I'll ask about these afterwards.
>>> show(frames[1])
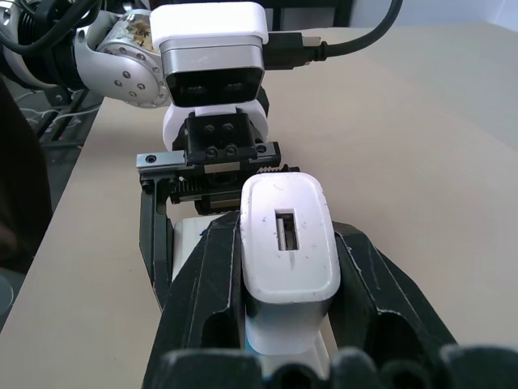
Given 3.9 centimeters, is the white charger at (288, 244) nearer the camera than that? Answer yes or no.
no
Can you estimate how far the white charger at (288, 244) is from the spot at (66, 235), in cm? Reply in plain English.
Roughly 18.5 centimeters.
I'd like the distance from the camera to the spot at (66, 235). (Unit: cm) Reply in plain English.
I'd estimate 20.7 centimeters.
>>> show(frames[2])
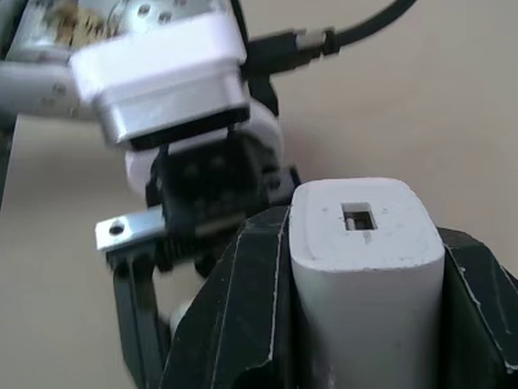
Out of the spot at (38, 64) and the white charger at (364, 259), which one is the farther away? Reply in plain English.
The spot at (38, 64) is the farther one.
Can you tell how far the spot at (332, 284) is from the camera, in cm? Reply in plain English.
That's 6.7 centimeters.
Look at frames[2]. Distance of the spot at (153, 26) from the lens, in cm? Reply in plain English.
That's 23.0 centimeters.
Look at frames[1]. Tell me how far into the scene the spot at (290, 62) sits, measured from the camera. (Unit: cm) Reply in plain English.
The depth is 15.0 centimeters.
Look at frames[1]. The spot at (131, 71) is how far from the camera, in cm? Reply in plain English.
It's about 21.9 centimeters away.
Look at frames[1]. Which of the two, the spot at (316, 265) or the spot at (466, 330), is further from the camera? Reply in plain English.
The spot at (466, 330) is deeper.
